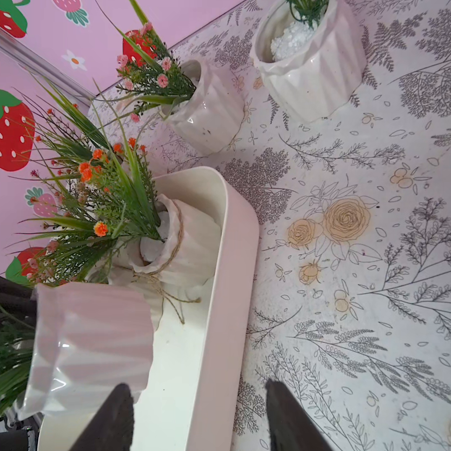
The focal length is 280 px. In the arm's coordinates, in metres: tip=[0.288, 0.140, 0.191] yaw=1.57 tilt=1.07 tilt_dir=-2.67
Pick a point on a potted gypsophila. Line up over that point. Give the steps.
Potted gypsophila: at (307, 54)
Spot straight below the gripper: (349, 391)
Error right in the image ≈ 0.038 m (as if seen from straight overhead; perspective puts the point's pixel left of the landing spot)
Error up in the image ≈ 0.245 m
Image right, in the arm's axes = (cos(yaw), sin(yaw)) = (cos(1.57), sin(1.57)) = (0.001, 1.000)
Image up, in the arm's axes = (-sin(yaw), cos(yaw)) = (-1.000, 0.001)
Move = error right × image right + error up × image up = 0.038 × (0.001, 1.000) + 0.245 × (-1.000, 0.001) = (-0.245, 0.038) m
New position = tip + move = (0.288, 0.140) + (-0.245, 0.038) = (0.043, 0.178) m
Distance to move = √((-0.245)² + 0.038²) = 0.248 m
Lined up before the move (within 0.02 m)? 0.248 ≥ 0.02, so no
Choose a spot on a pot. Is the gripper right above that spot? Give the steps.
Pot: at (206, 121)
Spot straight below the gripper: (349, 391)
Error right in the image ≈ -0.091 m
Error up in the image ≈ 0.280 m
Image right, in the arm's axes = (cos(yaw), sin(yaw)) = (cos(1.57), sin(1.57)) = (0.001, 1.000)
Image up, in the arm's axes = (-sin(yaw), cos(yaw)) = (-1.000, 0.001)
Move = error right × image right + error up × image up = -0.091 × (0.001, 1.000) + 0.280 × (-1.000, 0.001) = (-0.280, -0.091) m
New position = tip + move = (0.288, 0.140) + (-0.280, -0.091) = (0.008, 0.049) m
Distance to move = √((-0.280)² + (-0.091)²) = 0.294 m
Lined up (within 0.02 m)? 0.294 ≥ 0.02, so no
